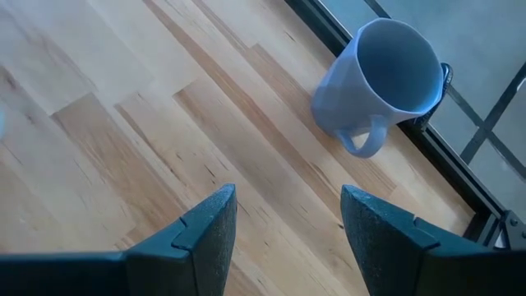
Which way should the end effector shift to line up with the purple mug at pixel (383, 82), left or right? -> Right, no doubt.
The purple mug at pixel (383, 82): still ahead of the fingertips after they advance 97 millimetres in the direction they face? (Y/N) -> Y
